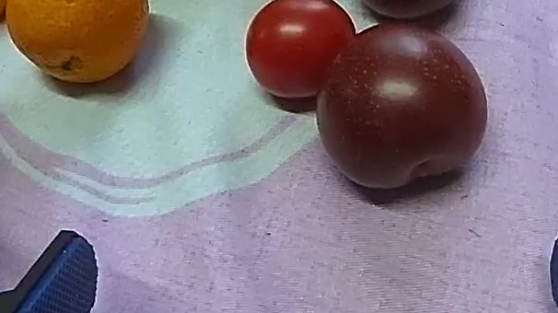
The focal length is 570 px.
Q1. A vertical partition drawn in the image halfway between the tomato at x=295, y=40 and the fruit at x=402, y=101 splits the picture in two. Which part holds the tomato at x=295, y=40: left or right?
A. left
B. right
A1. A

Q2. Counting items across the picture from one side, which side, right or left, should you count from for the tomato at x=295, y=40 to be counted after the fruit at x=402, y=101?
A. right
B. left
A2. A

